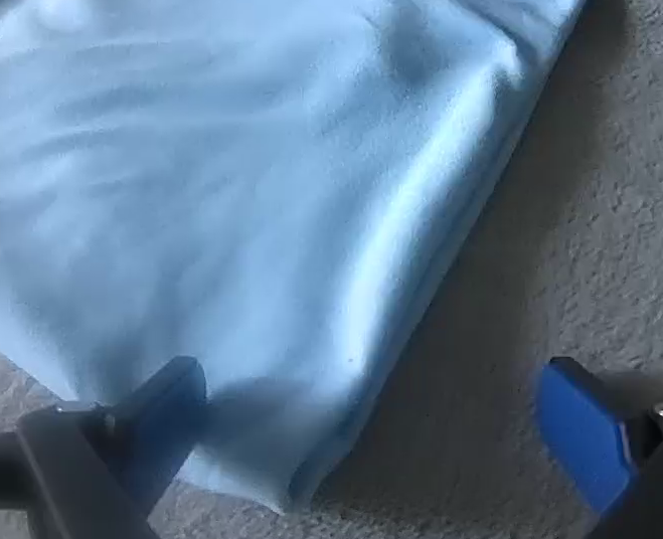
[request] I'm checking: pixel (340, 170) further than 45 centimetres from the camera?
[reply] no
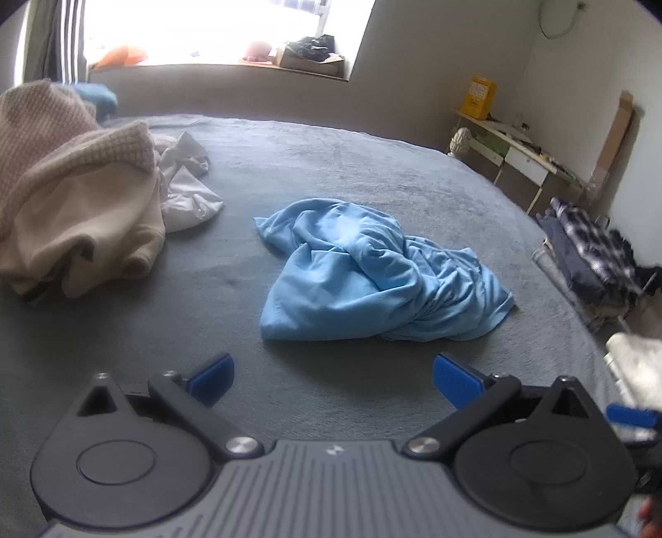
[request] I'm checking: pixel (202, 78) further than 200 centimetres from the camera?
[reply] no
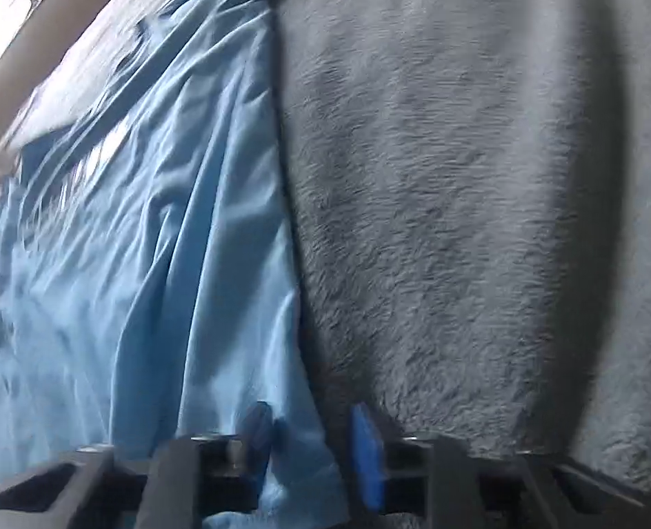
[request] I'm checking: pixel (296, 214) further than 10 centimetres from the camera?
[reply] yes
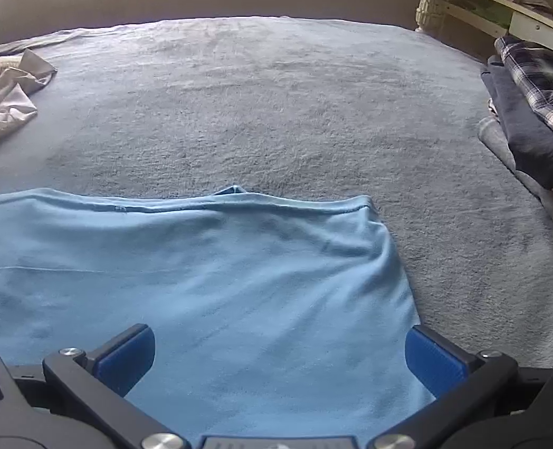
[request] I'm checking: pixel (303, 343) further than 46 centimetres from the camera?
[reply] no
